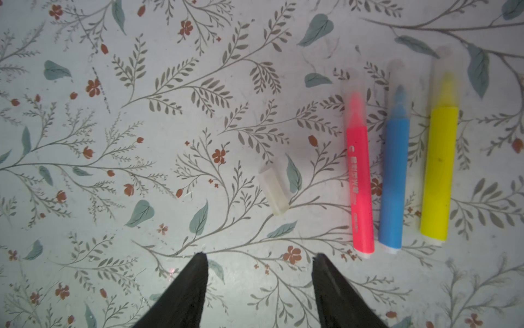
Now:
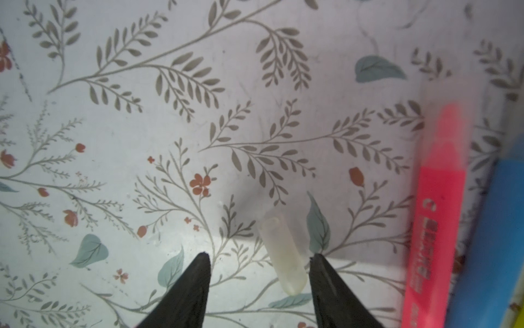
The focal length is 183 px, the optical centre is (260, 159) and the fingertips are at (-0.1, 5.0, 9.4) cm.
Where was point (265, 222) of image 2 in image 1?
[261, 176]
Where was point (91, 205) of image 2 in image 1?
[144, 178]
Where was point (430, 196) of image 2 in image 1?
[351, 143]
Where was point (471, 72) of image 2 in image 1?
[364, 77]
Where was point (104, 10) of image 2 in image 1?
[161, 58]
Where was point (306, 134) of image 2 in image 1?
[281, 118]
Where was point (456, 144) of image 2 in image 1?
[359, 113]
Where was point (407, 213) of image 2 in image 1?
[345, 159]
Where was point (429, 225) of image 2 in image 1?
[353, 160]
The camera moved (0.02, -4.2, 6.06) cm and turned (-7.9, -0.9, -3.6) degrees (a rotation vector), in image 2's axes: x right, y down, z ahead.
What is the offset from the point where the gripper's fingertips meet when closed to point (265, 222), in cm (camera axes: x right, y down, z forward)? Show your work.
In image 1: (261, 176)
Lens distortion: small
Corrected for the turn = (261, 176) rotated by (7.9, 0.9, 3.6) degrees = (264, 151)
Shift in y = 151 - 222 = -71 px
Pixels from centre = 151 - 159 = -8 px
Depth = (focal length * move down - pixels from centre * move ahead) / shift = (183 * (-4.2) - (-8) * 6.06) / (-71) = (-768.6 - (-48.48)) / (-71) = -720.12 / (-71) = 10.1 cm
Right of the camera: about 0.3 cm
Down from the camera: about 3.3 cm
Offset = (right, down, depth) - fingertips = (0.3, 3.3, 10.1) - (-0.1, 5.0, 9.4) = (0.4, -1.7, 0.7) cm
Between the fingers? maybe
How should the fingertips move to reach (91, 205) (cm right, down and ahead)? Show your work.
In image 1: (144, 178)
Lens distortion: small
Corrected for the turn = (144, 178) rotated by (7.9, 0.9, 3.6) degrees = (148, 146)
Shift in y = 146 - 205 = -59 px
Pixels from centre = 146 - 159 = -13 px
Depth = (focal length * move down - pixels from centre * move ahead) / shift = (183 * (-4.2) - (-13) * 6.06) / (-59) = (-768.6 - (-78.78)) / (-59) = -689.82 / (-59) = 11.7 cm
Right of the camera: about -10.8 cm
Down from the camera: about 2.7 cm
Offset = (right, down, depth) - fingertips = (-10.8, 2.7, 11.7) - (-0.1, 5.0, 9.4) = (-10.7, -2.3, 2.3) cm
Between the fingers? no
